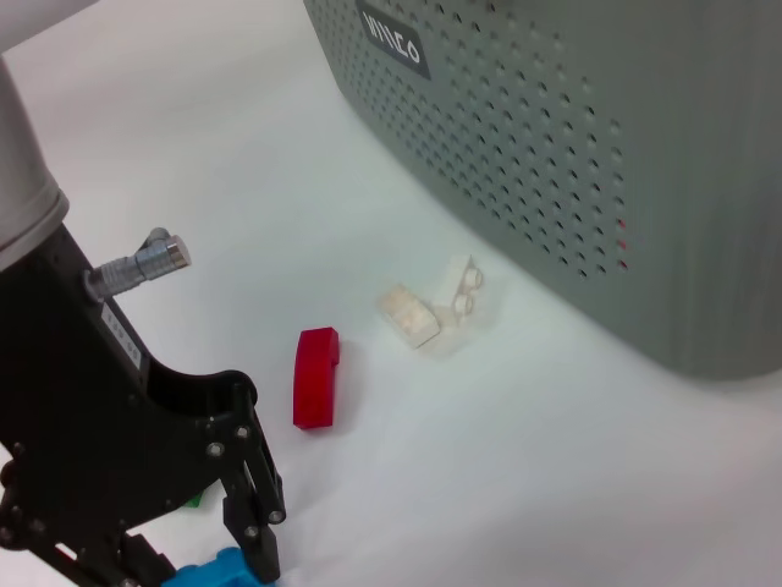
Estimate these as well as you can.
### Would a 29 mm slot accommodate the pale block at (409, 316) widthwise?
yes

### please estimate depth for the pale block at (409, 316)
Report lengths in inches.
13.3

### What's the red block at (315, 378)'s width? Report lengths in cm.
1.7

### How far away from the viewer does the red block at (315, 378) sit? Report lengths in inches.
12.6

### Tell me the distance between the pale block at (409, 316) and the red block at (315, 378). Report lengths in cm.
5.2

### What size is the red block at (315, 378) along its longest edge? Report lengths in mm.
47

